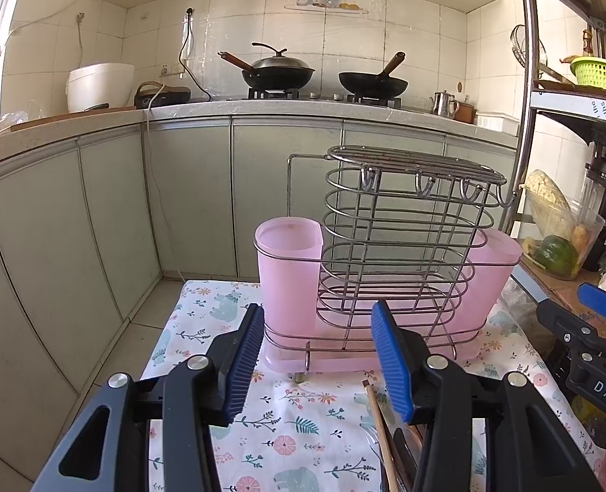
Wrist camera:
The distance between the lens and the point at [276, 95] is 1119 millimetres.
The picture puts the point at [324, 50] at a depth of 1213 millimetres.
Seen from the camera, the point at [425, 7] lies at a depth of 1035 millimetres.
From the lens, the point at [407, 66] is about 1227 millimetres away.
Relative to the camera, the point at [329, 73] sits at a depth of 1275 millimetres.
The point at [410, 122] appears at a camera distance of 869 millimetres.
